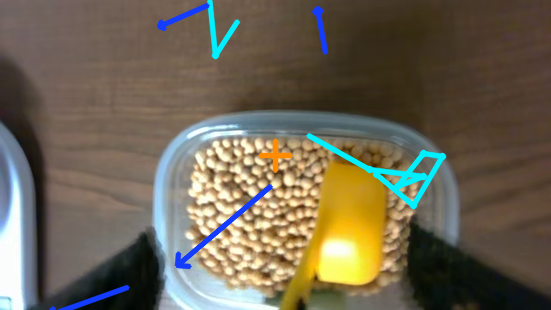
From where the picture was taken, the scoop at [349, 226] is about fourteen centimetres away.
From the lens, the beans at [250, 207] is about sixteen centimetres away.
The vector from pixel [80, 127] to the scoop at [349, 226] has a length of twenty-four centimetres.
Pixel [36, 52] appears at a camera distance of twenty-five centimetres.
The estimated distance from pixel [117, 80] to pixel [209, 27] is nine centimetres.
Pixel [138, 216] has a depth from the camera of twenty-four centimetres.
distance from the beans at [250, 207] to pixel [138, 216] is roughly thirteen centimetres
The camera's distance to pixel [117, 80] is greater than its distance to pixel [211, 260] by six centimetres.
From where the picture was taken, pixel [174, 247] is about seventeen centimetres away.
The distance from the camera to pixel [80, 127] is twenty-four centimetres.
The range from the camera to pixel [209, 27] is twenty-two centimetres.
